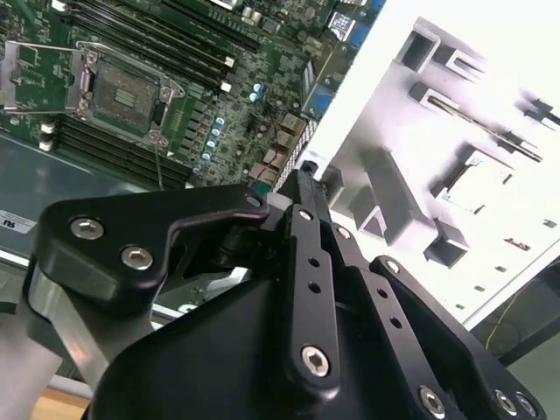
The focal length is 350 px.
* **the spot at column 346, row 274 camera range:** 10.4 centimetres
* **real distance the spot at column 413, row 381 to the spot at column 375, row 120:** 31.5 centimetres
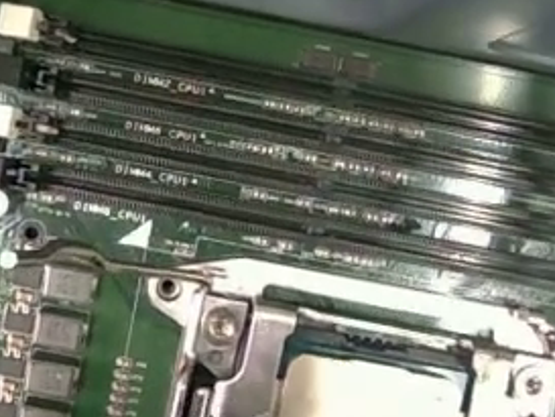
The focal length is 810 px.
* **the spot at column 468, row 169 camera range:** 18.7 centimetres
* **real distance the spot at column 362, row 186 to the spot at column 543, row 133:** 4.2 centimetres
